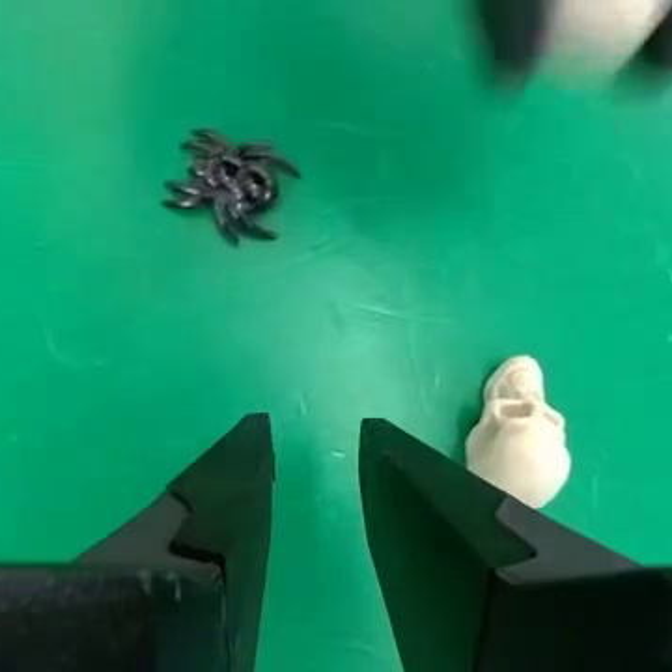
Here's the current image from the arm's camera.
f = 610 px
<question>For alignment with the black spider at (x=230, y=183), what lateral step should the arm take? (Unit: mm) Tell me briefly.</question>
<answer>Close to 19 mm left.</answer>
<question>What forward advance puts the fingertips level with the black spider at (x=230, y=183)? (Unit: mm) Answer in a sentence.</question>
<answer>I'd say 58 mm.</answer>
<question>Determine, in the wrist camera frame, whether the TCP must shift up or down to point straight at the black spider at (x=230, y=183). Tell me briefly.</question>
<answer>Up, toward the black spider at (x=230, y=183).</answer>
